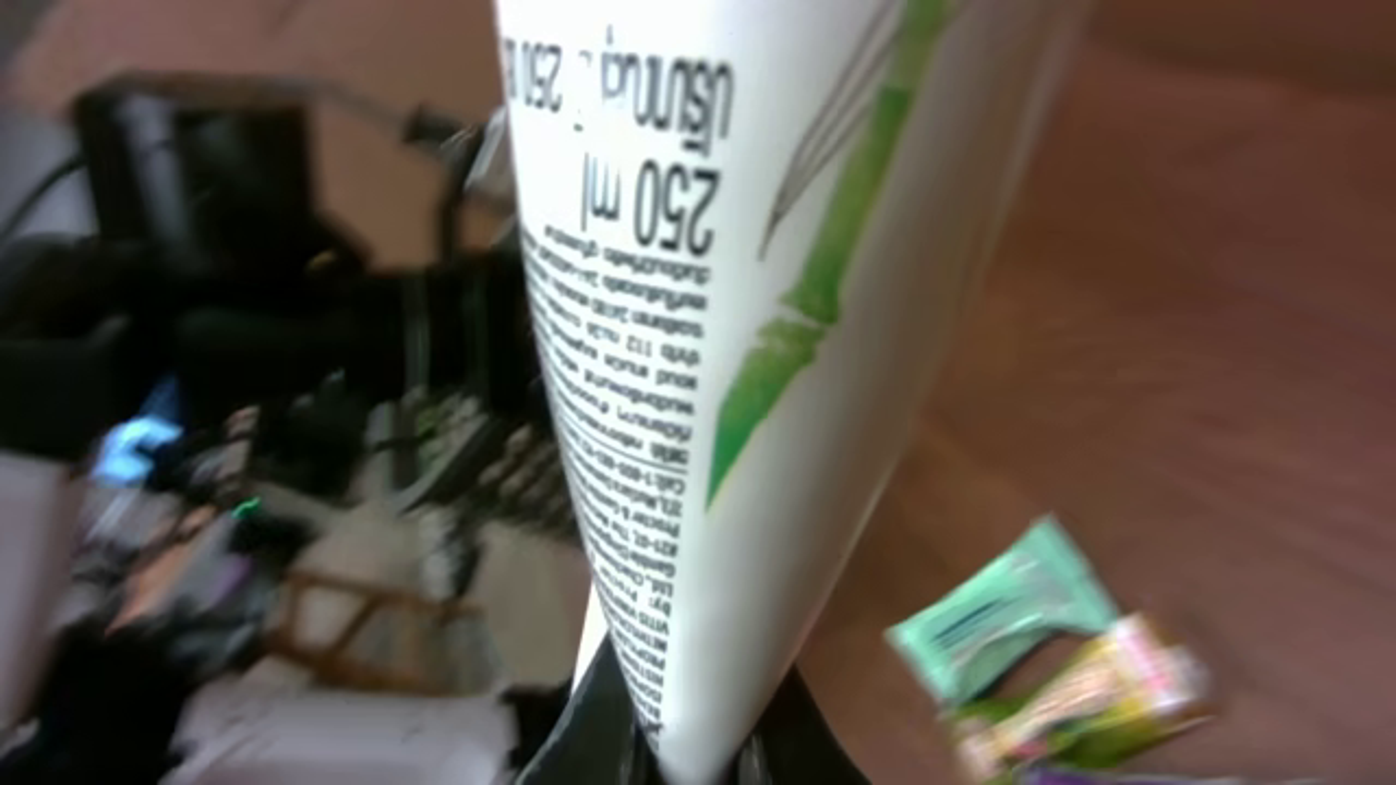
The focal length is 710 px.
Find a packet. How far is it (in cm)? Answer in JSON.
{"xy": [1035, 596], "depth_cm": 44.7}
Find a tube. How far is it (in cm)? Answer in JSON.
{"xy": [773, 145], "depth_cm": 5.1}
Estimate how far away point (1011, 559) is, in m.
0.475
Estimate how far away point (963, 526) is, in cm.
53.4
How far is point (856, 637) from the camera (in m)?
0.545
